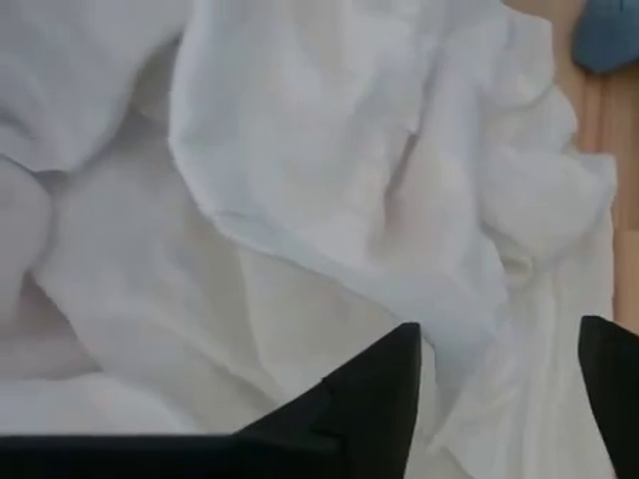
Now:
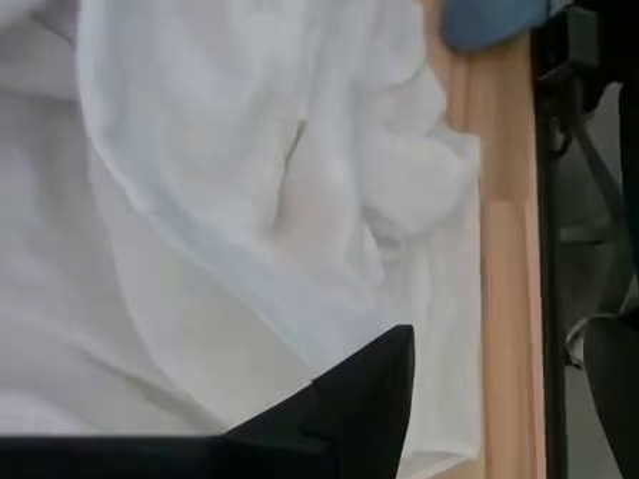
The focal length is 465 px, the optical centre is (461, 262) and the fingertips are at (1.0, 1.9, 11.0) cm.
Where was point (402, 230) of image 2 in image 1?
[529, 253]
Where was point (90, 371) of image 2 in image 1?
[207, 371]
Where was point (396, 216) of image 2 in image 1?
[522, 236]
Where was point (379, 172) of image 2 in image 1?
[505, 186]
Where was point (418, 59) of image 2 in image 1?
[547, 78]
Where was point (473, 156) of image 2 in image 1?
[608, 175]
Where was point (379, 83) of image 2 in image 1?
[507, 100]
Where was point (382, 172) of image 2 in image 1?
[508, 186]
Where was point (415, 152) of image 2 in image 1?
[543, 167]
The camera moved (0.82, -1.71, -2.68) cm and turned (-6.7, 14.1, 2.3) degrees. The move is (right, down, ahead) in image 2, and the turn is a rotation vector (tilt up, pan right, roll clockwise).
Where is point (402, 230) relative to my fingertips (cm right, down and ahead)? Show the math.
Match in image 1: (529, 253)
Lens distortion: small
Corrected for the turn = (529, 253) rotated by (6.7, -14.1, -2.3) degrees = (412, 198)
Shift in y = 198 − 230 = -32 px
Pixels from centre = 198 − 262 = -64 px
Depth = (focal length × move down − pixels from centre × move ahead) ÷ shift = (465 × (-1.71) − (-64) × (-2.68)) ÷ (-32) = (-795.15 − 171.52) ÷ (-32) = -966.67 ÷ (-32) = 30.2 cm
Right of the camera = (x − centre x) × depth ÷ focal length = (402 − 461) × 30.2 ÷ 465 = -3.8 cm
Down from the camera = (y − centre y) × depth ÷ focal length = (230 − 262) × 30.2 ÷ 465 = -2.1 cm
Offset = (right, down, depth) − fingertips = (-3.8, -2.1, 30.2) − (1.0, 1.9, 11.0) = (-4.8, -4.0, 19.2) cm
Between the fingers? no
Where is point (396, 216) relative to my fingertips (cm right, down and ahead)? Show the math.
Match in image 1: (522, 236)
Lens distortion: small
Corrected for the turn = (522, 236) rotated by (6.7, -14.1, -2.3) degrees = (405, 181)
Shift in y = 181 − 216 = -35 px
Pixels from centre = 181 − 262 = -81 px
Depth = (focal length × move down − pixels from centre × move ahead) ÷ shift = (465 × (-1.71) − (-81) × (-2.68)) ÷ (-35) = (-795.15 − 217.08) ÷ (-35) = -1012.23 ÷ (-35) = 28.9 cm
Right of the camera = (x − centre x) × depth ÷ focal length = (396 − 461) × 28.9 ÷ 465 = -4.0 cm
Down from the camera = (y − centre y) × depth ÷ focal length = (216 − 262) × 28.9 ÷ 465 = -2.9 cm
Offset = (right, down, depth) − fingertips = (-4.0, -2.9, 28.9) − (1.0, 1.9, 11.0) = (-5.0, -4.8, 17.9) cm
Between the fingers? no
